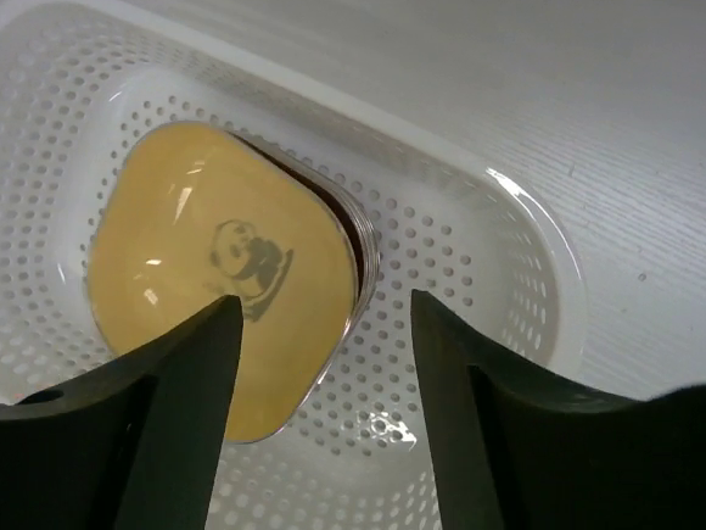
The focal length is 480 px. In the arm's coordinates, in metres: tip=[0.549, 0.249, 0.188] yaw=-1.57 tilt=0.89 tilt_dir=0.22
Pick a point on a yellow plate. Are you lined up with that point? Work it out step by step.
Yellow plate: pixel (207, 222)
Going straight down, the gripper lands at: (399, 270)
Error right in the picture ≈ -0.095 m
Error up in the picture ≈ 0.029 m
Picture right, in the arm's axes = (cos(yaw), sin(yaw)) = (cos(-1.57), sin(-1.57)) = (0.001, -1.000)
Picture up, in the arm's axes = (-sin(yaw), cos(yaw)) = (1.000, 0.001)
Move = error right · picture right + error up · picture up = -0.095 · (0.001, -1.000) + 0.029 · (1.000, 0.001) = (0.029, 0.095) m
New position = tip + move = (0.549, 0.249) + (0.029, 0.095) = (0.578, 0.344) m
Length of the move = √(0.029² + 0.095²) = 0.099 m
Lined up (within 0.02 m)? 0.099 ≥ 0.02, so no
